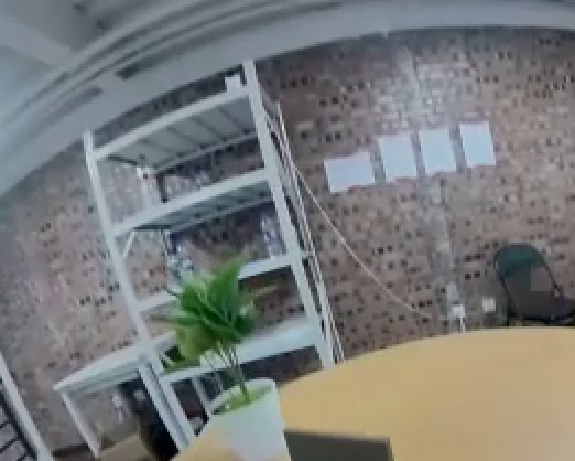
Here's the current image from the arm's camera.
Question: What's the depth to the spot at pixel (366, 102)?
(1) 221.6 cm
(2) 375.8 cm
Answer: (1)

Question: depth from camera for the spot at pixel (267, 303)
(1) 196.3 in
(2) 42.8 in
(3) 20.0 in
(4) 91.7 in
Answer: (4)

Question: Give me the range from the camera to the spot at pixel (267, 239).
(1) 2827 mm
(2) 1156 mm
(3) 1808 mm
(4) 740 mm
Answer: (3)

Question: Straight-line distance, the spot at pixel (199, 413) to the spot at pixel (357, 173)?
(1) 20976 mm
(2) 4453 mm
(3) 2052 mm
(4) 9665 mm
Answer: (3)

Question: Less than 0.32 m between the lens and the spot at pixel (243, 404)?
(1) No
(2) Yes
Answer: (1)

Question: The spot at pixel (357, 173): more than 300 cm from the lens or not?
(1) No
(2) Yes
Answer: (1)

